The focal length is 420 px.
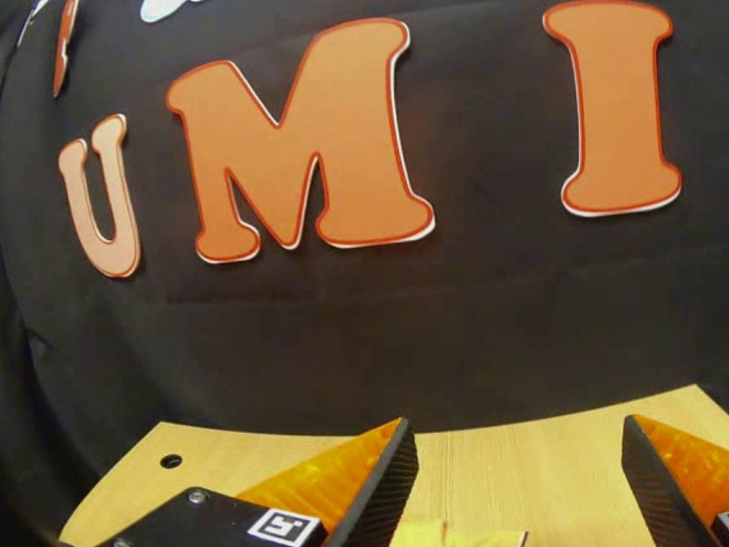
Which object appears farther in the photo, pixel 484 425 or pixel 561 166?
pixel 484 425

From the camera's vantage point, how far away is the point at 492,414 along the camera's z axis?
591 mm

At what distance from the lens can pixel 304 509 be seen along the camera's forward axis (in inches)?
3.67

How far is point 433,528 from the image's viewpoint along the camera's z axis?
42.5 cm

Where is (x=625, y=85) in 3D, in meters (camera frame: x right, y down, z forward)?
(0.298, -0.262, 0.371)

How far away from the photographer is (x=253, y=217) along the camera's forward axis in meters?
0.548

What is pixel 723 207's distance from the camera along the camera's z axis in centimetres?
38.2

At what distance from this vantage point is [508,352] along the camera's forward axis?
539 mm

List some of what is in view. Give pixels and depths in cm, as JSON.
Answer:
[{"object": "table", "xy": [556, 492], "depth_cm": 41.6}]

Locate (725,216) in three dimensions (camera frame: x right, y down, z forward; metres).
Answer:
(0.472, -0.082, 0.384)

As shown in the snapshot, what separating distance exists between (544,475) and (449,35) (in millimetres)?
658

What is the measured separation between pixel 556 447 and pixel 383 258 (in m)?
0.393

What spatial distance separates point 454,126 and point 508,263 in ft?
0.674

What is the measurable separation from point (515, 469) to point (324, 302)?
1.225 feet

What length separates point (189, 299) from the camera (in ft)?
2.104

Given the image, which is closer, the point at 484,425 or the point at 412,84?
the point at 412,84

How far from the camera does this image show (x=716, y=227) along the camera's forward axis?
394mm

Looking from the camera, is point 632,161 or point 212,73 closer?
point 632,161
